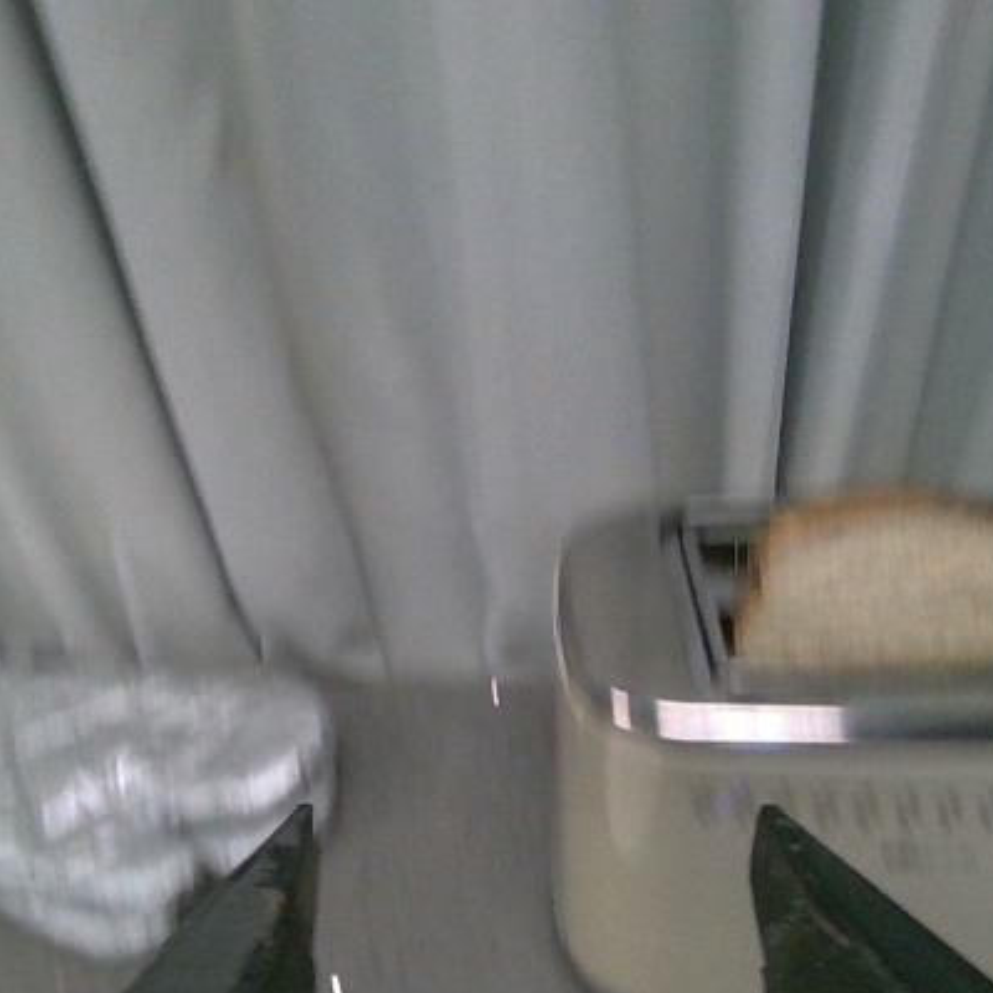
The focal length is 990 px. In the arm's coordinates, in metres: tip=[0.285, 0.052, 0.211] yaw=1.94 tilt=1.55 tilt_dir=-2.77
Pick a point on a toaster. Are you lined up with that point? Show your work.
Toaster: pixel (880, 832)
Spot straight below the gripper: below the picture
Offset right in the picture ~ 0.122 m
Offset up in the picture ~ 0.173 m
Picture right, in the arm's axes = (cos(yaw), sin(yaw)) = (cos(1.94), sin(1.94)) = (-0.361, 0.933)
Picture up, in the arm's axes = (-sin(yaw), cos(yaw)) = (-0.933, -0.361)
Move = offset right * picture right + offset up * picture up = 0.122 * (-0.361, 0.933) + 0.173 * (-0.933, -0.361) = (-0.205, 0.051) m
Goal = tip + move = (0.285, 0.052) + (-0.205, 0.051) = (0.080, 0.103) m
Distance to move = sqrt((-0.205)**2 + 0.051**2) = 0.211 m
Lined up (within 0.02 m)? 0.211 >= 0.02, so no
